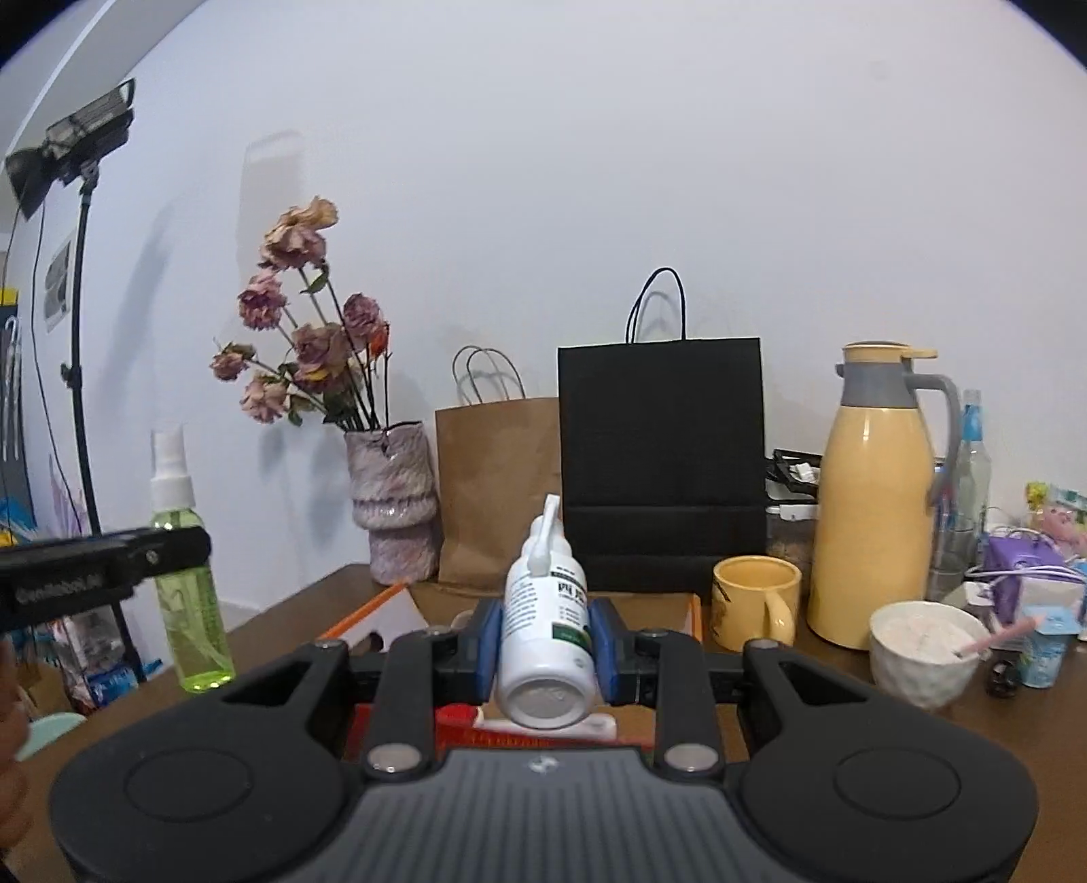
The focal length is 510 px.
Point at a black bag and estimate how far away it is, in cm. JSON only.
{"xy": [662, 424], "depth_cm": 59.0}
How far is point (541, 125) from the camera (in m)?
0.643
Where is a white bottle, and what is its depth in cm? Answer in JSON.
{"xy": [545, 688], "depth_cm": 11.0}
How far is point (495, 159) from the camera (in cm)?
67.6
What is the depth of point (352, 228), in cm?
77.0
